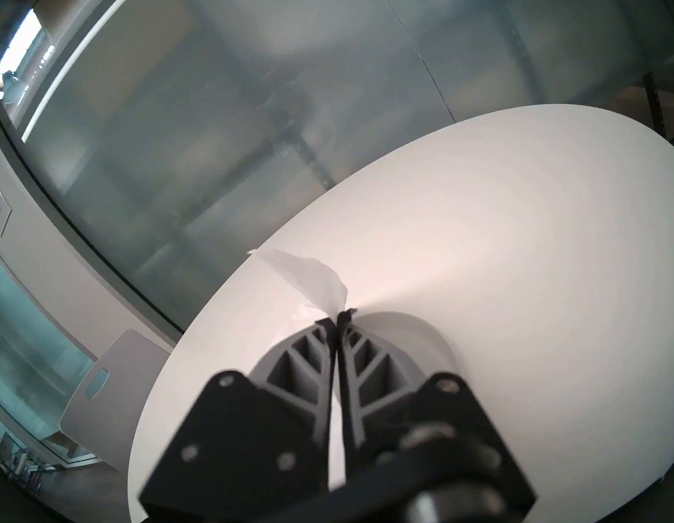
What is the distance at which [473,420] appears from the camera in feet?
0.209

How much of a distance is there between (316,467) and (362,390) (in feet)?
0.104

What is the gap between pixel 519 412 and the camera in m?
0.153

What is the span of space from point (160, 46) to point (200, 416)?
1.064 meters

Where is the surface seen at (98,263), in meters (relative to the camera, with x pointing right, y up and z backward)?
(-0.949, -0.015, -1.013)

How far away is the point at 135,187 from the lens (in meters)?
0.923

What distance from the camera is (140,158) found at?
87.5 centimetres

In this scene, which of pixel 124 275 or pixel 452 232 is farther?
pixel 124 275

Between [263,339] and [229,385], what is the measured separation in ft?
1.145

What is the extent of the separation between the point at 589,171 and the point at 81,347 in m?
1.866

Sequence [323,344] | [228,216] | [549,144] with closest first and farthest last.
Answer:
1. [323,344]
2. [549,144]
3. [228,216]

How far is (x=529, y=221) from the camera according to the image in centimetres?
25.9

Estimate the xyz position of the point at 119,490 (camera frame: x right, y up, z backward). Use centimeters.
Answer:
(-154.9, -166.0, -157.6)

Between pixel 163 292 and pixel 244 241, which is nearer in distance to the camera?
pixel 244 241

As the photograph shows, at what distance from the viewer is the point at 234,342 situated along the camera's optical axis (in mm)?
454

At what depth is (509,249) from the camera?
0.251m

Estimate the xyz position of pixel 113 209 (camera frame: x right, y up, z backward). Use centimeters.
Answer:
(-83.7, 18.7, -95.7)

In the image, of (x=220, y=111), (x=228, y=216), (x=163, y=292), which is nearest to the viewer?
(x=220, y=111)

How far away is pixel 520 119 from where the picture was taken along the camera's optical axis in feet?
1.413

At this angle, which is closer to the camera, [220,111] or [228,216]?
[220,111]

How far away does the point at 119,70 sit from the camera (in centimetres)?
73.0

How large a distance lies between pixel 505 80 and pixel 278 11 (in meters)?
0.700

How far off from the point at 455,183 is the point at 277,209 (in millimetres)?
696
